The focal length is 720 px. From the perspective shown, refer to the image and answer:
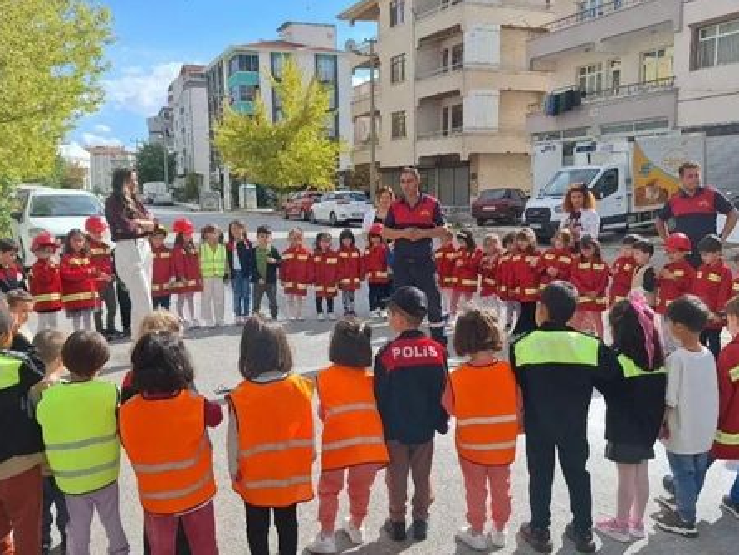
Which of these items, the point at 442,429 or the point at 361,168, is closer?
the point at 442,429

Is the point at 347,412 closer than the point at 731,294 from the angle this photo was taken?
Yes

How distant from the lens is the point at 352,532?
381 cm

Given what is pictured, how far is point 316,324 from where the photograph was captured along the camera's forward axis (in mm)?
9861

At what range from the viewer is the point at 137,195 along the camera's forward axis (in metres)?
6.97

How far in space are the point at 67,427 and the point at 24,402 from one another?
0.80ft

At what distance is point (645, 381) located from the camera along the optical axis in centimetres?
369

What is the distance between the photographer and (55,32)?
15.6 metres

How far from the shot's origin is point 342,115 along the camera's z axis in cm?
6761

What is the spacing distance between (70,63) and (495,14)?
905 inches

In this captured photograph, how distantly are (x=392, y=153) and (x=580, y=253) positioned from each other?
112ft

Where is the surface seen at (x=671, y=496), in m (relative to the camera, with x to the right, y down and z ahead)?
(1.81, 1.30, 4.28)

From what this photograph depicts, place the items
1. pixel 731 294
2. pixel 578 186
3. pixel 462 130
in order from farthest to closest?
pixel 462 130
pixel 578 186
pixel 731 294

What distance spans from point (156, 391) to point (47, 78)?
13.1 meters

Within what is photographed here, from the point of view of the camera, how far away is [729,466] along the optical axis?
485 cm

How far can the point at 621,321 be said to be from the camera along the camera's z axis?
12.2 ft

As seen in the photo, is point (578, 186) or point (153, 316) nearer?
point (153, 316)

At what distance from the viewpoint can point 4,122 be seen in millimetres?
12618

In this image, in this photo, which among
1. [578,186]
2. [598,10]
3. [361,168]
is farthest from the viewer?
[361,168]

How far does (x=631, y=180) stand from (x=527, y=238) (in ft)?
43.9

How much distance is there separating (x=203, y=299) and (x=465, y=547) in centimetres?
680

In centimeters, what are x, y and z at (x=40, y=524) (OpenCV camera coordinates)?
(-156, 117, 345)

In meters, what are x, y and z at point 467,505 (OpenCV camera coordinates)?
(0.52, 1.22, 3.83)
